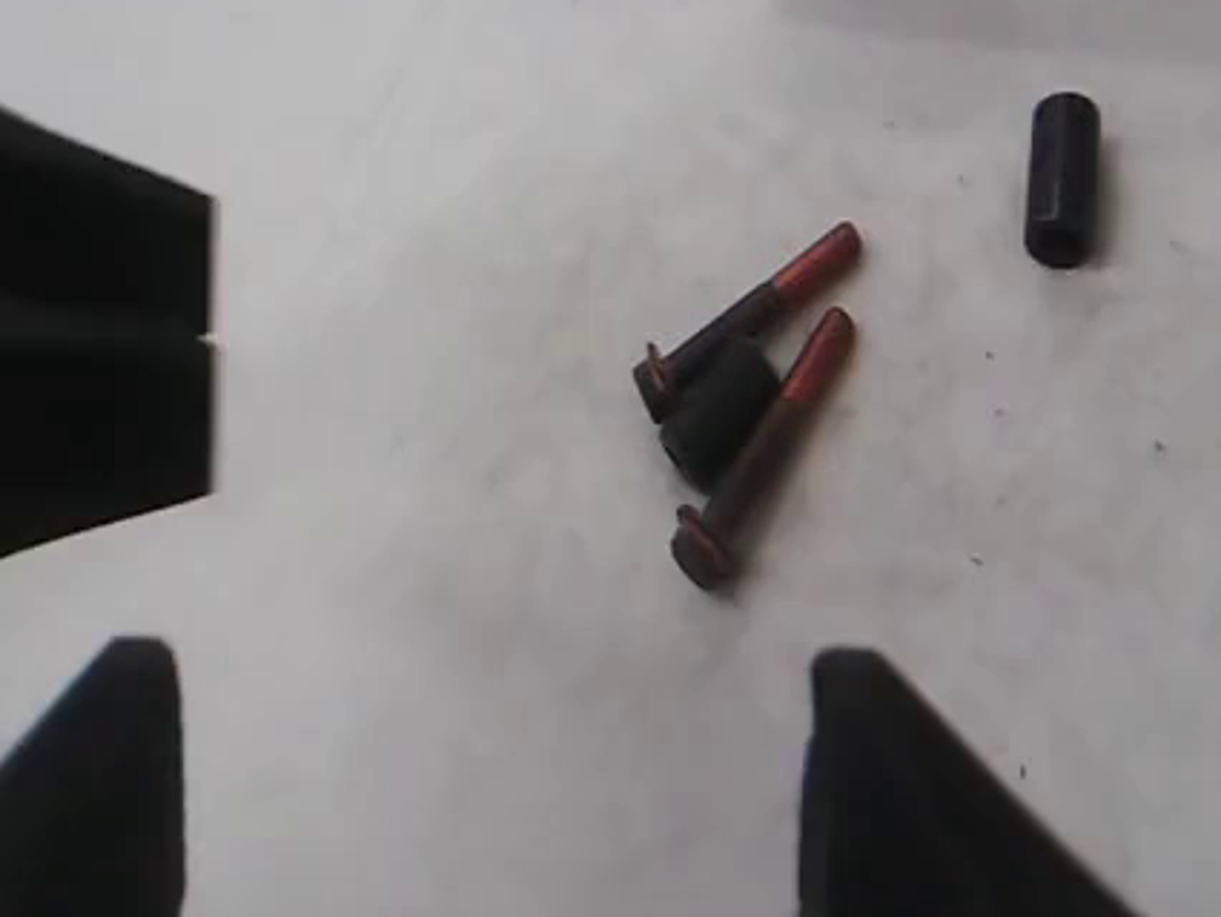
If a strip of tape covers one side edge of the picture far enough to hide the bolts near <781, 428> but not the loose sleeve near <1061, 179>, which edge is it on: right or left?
Left
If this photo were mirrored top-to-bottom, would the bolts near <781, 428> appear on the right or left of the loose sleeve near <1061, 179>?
Left
